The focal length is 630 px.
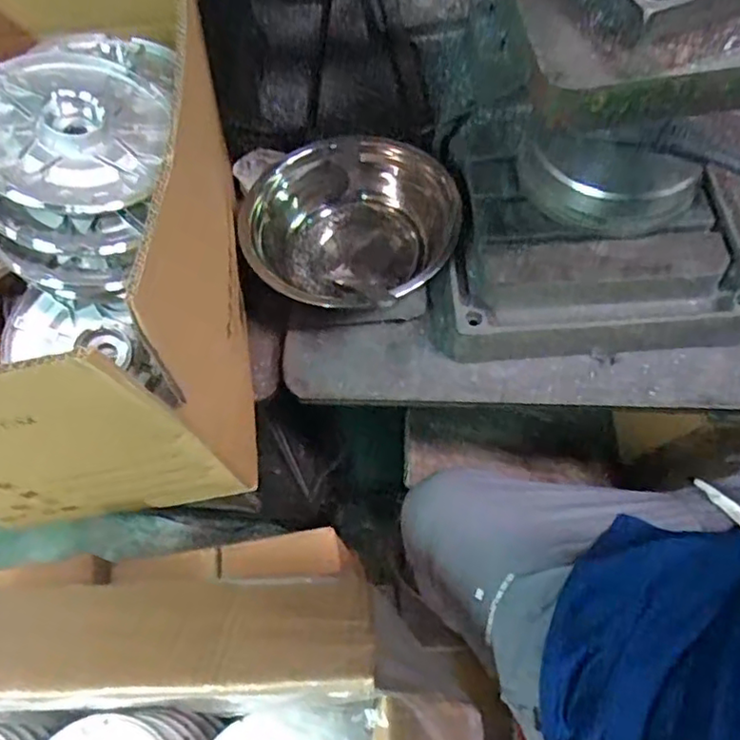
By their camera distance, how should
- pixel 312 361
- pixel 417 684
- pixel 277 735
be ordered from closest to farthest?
pixel 277 735 → pixel 312 361 → pixel 417 684

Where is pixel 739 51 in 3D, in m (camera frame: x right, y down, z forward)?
(0.228, -0.196, 0.389)

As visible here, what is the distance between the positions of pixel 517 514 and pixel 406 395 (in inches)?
6.26

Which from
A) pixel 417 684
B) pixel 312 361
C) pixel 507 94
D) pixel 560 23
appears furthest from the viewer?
pixel 417 684

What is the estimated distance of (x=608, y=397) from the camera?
2.071ft

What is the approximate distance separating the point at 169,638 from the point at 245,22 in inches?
28.71

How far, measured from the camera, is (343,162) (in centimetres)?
71.3

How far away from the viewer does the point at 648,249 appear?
61.9 centimetres

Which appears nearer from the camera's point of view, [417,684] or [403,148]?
[403,148]

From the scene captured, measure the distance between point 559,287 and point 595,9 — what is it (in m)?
0.27

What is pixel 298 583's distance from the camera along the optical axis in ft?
1.77

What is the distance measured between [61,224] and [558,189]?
0.45 meters

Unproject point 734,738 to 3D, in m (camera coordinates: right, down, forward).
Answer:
(0.205, 0.207, 0.356)

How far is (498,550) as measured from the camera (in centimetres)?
56.4

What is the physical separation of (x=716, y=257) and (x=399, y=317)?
0.31 m

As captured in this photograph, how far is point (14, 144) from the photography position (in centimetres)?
41.3

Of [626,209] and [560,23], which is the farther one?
[626,209]

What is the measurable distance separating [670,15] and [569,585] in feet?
1.35

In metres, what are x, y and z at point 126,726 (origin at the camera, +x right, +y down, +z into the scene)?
(-0.202, 0.295, 0.523)

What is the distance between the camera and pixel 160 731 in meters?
0.53

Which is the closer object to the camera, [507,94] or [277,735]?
[277,735]

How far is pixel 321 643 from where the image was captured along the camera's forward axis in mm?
461

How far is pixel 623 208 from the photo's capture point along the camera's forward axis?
0.60 m
